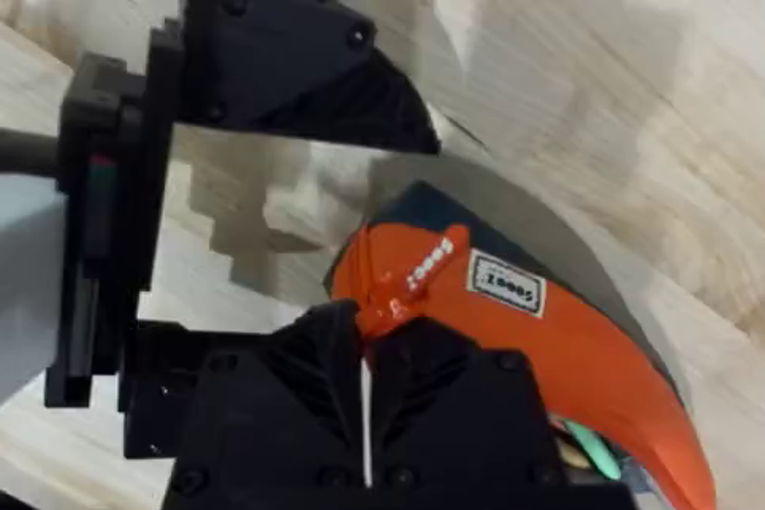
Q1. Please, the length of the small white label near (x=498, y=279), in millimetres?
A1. About 32 millimetres

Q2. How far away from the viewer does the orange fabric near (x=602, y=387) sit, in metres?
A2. About 0.222 metres

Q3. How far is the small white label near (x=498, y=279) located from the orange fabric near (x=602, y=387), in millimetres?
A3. About 58 millimetres

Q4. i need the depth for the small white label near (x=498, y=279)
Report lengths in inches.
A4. About 8.6 inches

